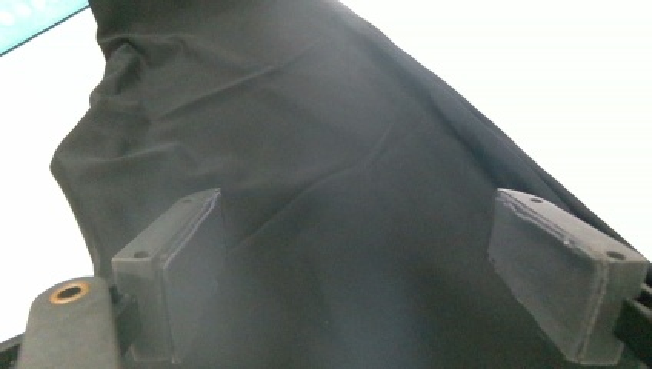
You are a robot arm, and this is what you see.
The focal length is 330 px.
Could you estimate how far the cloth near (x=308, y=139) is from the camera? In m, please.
around 0.178 meters
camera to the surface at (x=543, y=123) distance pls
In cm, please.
around 16.6 centimeters
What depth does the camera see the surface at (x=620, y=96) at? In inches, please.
around 6.6 inches
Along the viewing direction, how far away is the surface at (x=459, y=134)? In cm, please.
around 16.2 centimeters
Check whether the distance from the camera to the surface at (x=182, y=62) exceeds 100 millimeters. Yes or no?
yes
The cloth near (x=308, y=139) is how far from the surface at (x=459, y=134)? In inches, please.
around 3.0 inches
